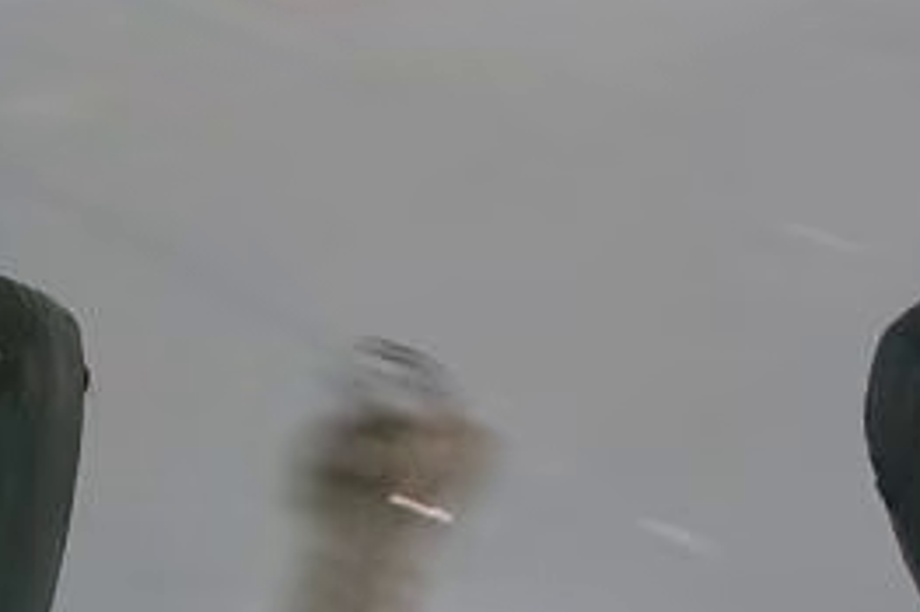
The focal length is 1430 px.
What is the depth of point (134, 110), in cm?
43.2
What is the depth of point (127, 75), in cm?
45.9
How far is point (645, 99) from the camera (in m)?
0.435
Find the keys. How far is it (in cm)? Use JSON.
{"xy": [383, 529], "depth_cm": 24.7}
